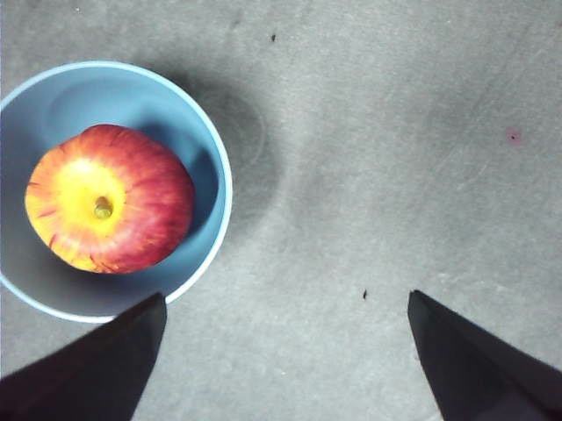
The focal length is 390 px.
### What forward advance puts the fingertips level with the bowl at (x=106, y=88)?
roughly 4.4 inches

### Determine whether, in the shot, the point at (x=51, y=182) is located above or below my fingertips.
above

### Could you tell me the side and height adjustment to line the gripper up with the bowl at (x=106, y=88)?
3.7 inches left and 2.2 inches up

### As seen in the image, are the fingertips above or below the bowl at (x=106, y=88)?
below

